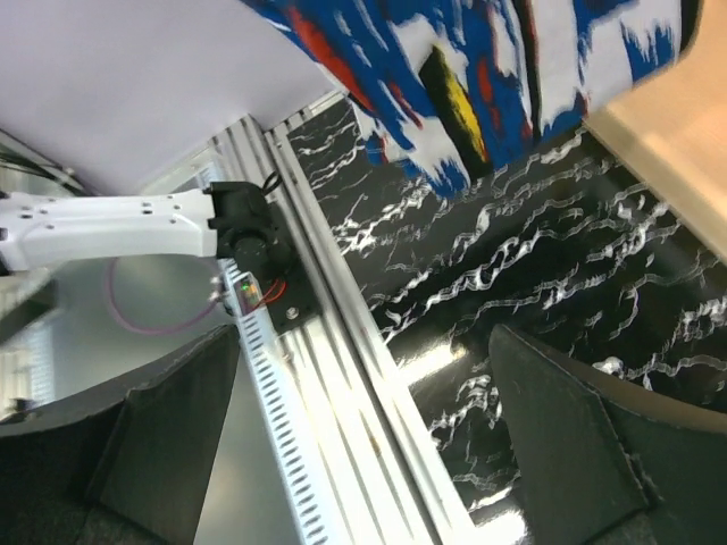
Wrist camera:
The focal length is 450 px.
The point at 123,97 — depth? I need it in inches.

25.8

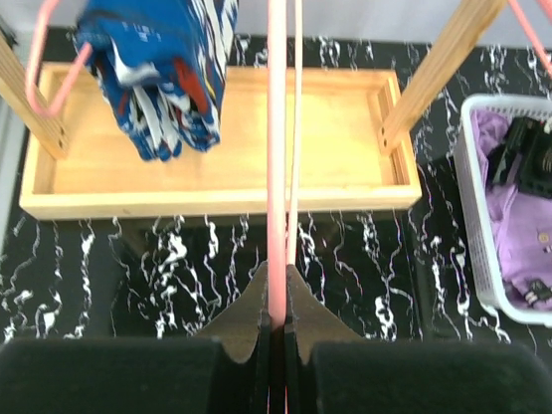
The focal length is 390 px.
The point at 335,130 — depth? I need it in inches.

26.2

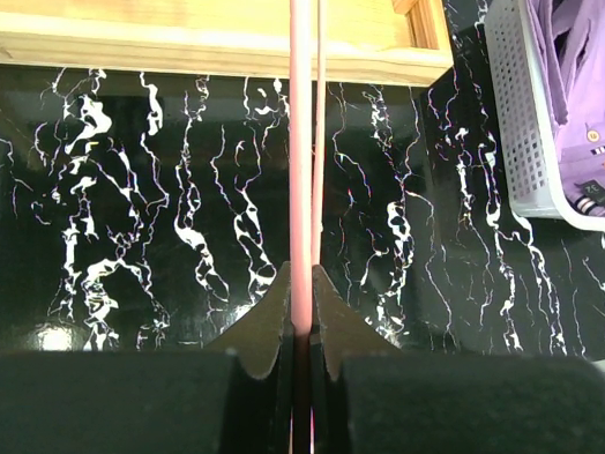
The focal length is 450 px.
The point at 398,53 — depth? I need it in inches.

18.4

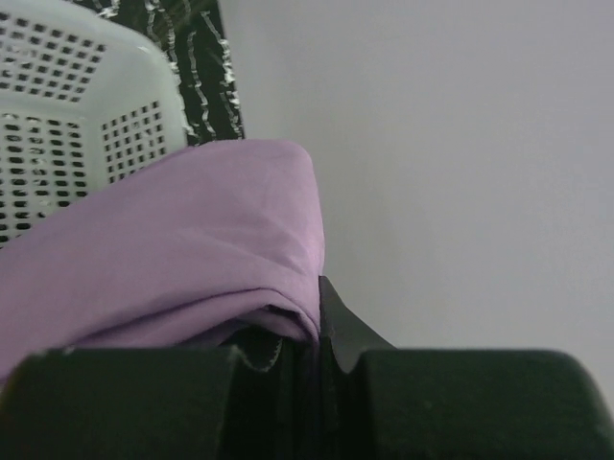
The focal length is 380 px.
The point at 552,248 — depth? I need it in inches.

13.6

